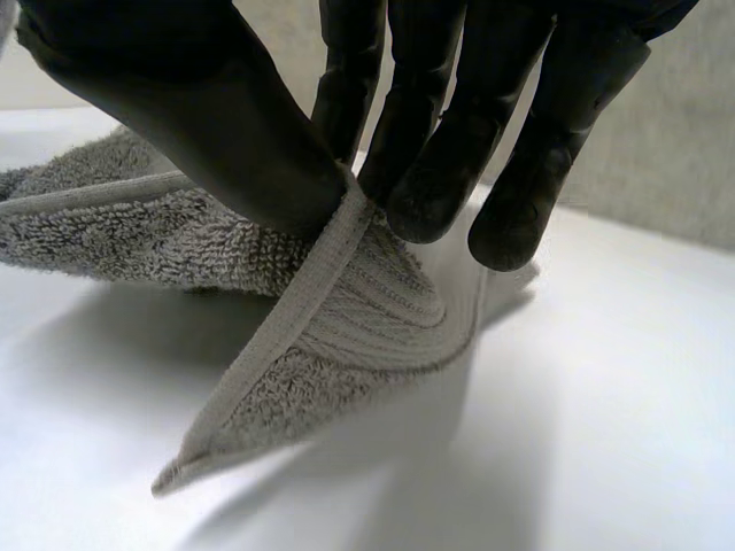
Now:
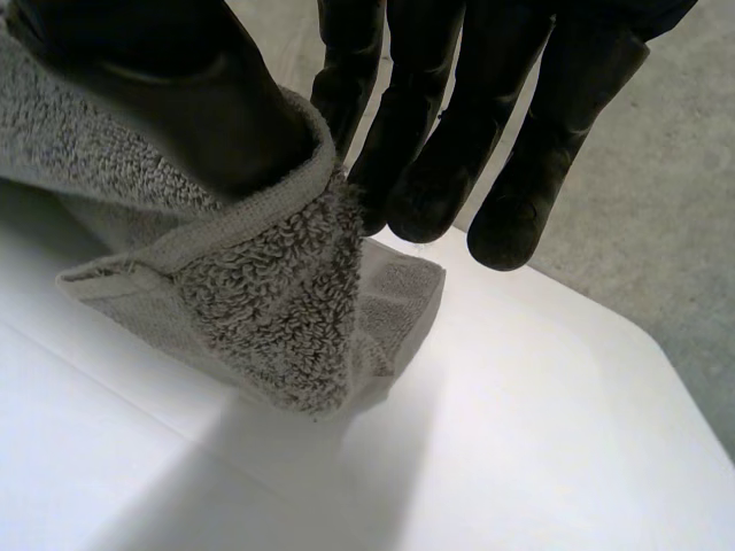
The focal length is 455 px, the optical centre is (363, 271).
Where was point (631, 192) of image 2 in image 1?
out of view
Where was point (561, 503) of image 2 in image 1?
out of view
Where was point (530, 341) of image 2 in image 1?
out of view
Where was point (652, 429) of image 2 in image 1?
out of view
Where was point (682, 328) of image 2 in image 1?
out of view
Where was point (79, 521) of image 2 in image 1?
out of view
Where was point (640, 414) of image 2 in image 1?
out of view
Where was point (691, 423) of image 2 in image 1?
out of view
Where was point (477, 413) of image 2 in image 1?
out of view
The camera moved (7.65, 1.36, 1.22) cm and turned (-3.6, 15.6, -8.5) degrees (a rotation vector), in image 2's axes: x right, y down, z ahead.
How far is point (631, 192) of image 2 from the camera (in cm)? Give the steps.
In image 1: out of view, so can't triangulate
Estimated depth ≈ 59.8 cm
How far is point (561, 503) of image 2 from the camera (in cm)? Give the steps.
In image 1: out of view, so can't triangulate
Estimated depth ≈ 25.6 cm
